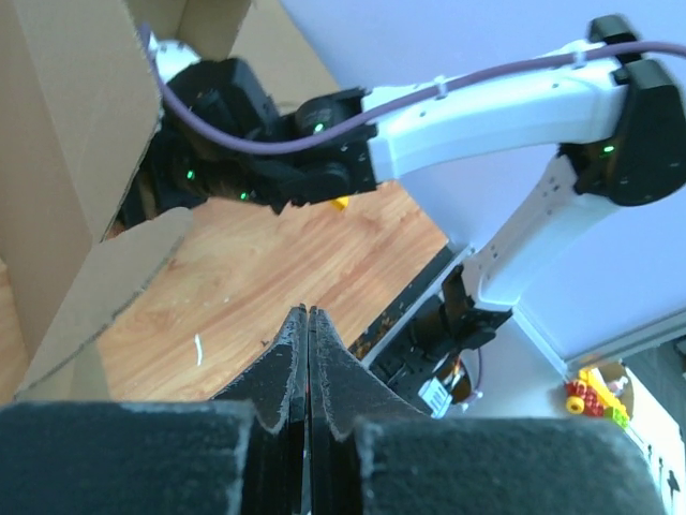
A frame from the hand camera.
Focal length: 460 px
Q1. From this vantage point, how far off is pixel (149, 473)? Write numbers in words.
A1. Thirty millimetres

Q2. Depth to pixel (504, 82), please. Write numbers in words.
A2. Three hundred fifty millimetres

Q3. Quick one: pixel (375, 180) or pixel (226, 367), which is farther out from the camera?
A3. Pixel (226, 367)

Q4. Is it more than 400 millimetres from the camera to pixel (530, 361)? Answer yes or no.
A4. Yes

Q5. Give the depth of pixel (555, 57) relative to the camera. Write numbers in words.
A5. Three hundred forty-six millimetres

